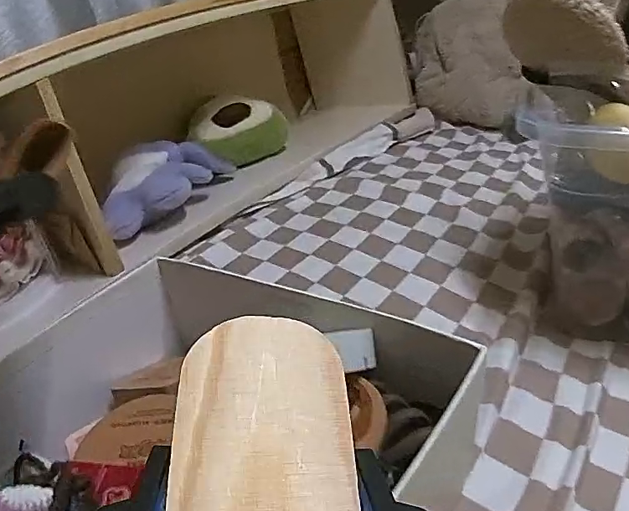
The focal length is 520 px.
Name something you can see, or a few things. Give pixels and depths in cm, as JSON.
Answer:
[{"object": "pale oval wooden board", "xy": [263, 492], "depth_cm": 9.3}]

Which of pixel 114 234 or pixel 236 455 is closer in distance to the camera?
pixel 236 455

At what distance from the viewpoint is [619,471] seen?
11.33 inches

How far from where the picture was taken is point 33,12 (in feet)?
2.319

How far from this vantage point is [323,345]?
12.8cm

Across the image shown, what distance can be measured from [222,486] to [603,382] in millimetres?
376

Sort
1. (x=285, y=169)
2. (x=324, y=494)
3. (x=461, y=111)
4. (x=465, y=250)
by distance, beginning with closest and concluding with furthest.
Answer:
(x=324, y=494) < (x=465, y=250) < (x=285, y=169) < (x=461, y=111)

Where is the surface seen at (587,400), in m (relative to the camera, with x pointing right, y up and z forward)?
(0.214, -0.104, 0.350)

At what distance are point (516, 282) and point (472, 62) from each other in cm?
55.8

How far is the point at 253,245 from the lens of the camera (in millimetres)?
639

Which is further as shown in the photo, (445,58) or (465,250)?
(445,58)

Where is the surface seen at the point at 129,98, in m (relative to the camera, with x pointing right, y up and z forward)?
(-0.308, 0.278, 0.823)

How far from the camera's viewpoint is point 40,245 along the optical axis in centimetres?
58.7

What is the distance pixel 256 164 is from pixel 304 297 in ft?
1.827

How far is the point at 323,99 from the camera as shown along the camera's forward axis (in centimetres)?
113.7

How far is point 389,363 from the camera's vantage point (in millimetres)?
300

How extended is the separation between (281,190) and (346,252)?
212 mm

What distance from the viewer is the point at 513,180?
27.45 inches
